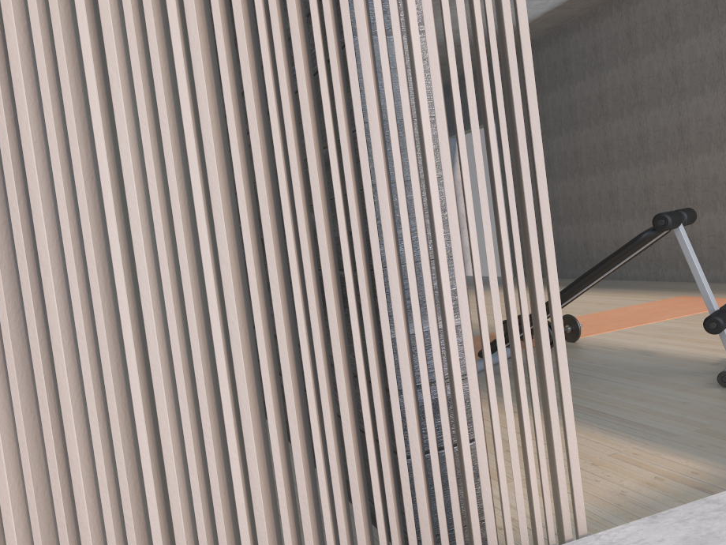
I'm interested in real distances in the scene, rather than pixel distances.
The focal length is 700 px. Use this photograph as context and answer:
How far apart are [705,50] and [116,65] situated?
6.03 meters

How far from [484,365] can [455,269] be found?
17 cm

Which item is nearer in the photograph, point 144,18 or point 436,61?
point 144,18

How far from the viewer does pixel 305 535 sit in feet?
3.48

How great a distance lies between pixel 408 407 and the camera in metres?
1.11

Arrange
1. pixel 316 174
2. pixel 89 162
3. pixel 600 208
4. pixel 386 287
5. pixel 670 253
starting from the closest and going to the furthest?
pixel 89 162
pixel 316 174
pixel 386 287
pixel 670 253
pixel 600 208

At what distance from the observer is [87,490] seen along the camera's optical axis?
3.14ft

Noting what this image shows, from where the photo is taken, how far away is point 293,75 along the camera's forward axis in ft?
6.94

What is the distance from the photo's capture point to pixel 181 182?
1007mm

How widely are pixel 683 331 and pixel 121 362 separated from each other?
390 cm

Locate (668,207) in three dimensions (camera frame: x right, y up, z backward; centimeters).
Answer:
(283, 60, -644)

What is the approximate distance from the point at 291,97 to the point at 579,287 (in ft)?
8.33

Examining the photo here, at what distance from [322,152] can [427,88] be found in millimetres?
663

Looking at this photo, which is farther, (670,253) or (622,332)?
(670,253)

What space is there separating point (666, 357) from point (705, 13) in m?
3.64

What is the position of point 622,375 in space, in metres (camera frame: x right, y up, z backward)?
(1.23, -0.49, -3.31)

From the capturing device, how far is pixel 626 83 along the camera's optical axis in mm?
6716

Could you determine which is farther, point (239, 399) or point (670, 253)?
point (670, 253)

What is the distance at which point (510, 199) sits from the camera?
117 cm

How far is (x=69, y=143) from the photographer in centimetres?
97

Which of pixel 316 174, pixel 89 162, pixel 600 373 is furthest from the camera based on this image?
pixel 600 373

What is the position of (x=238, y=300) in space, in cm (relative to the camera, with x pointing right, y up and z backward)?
(-18, -4, -103)

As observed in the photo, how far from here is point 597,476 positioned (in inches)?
83.9
